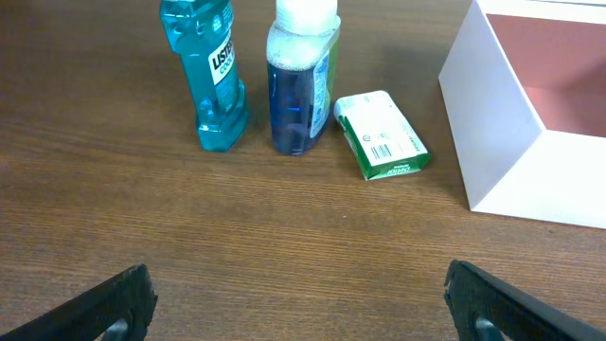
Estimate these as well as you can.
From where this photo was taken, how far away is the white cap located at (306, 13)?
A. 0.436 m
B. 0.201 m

B

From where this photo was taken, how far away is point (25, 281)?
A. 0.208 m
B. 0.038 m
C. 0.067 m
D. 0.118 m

A

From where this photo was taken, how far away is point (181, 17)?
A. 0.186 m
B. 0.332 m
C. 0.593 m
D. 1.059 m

A

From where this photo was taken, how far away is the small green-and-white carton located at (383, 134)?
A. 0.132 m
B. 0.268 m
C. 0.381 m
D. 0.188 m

B

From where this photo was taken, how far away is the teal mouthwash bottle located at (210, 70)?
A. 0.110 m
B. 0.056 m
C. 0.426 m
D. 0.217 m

D

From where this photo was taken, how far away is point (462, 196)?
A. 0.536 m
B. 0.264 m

B

